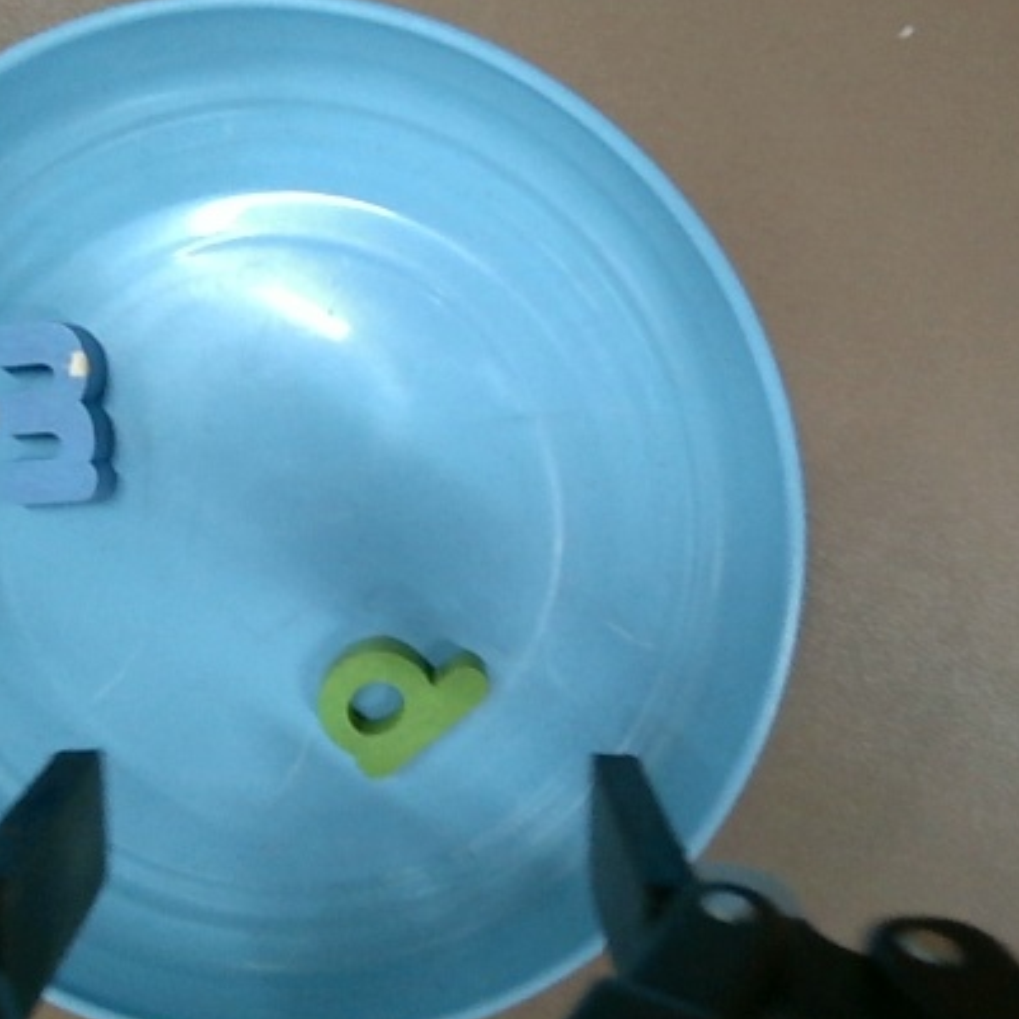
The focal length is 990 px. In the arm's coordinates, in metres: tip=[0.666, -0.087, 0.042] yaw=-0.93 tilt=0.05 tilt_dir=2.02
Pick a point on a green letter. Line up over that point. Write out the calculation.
Green letter: pixel (400, 707)
Where the gripper would land: (364, 746)
Offset right in the image ~ 0.007 m
Offset up in the image ~ 0.007 m
Image right, in the arm's axes = (cos(yaw), sin(yaw)) = (cos(-0.93), sin(-0.93)) = (0.598, -0.802)
Image up, in the arm's axes = (-sin(yaw), cos(yaw)) = (0.802, 0.598)
Move = offset right * image right + offset up * image up = 0.007 * (0.598, -0.802) + 0.007 * (0.802, 0.598) = (0.010, -0.001) m
Goal = tip + move = (0.666, -0.087) + (0.010, -0.001) = (0.676, -0.088) m
Length of the move = sqrt(0.010**2 + (-0.001)**2) = 0.010 m
Lined up already (within 0.02 m)? 0.010 < 0.02, so yes
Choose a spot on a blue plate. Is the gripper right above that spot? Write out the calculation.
Blue plate: pixel (275, 161)
Where the gripper would land: (364, 746)
Offset right in the image ~ -0.016 m
Offset up in the image ~ 0.116 m
Image right, in the arm's axes = (cos(yaw), sin(yaw)) = (cos(-0.93), sin(-0.93)) = (0.598, -0.802)
Image up, in the arm's axes = (-sin(yaw), cos(yaw)) = (0.802, 0.598)
Move = offset right * image right + offset up * image up = -0.016 * (0.598, -0.802) + 0.116 * (0.802, 0.598) = (0.083, 0.082) m
Goal = tip + move = (0.666, -0.087) + (0.083, 0.082) = (0.749, -0.005) m
Length of the move = sqrt(0.083**2 + 0.082**2) = 0.117 m
Lined up (within 0.02 m)? 0.117 >= 0.02, so no
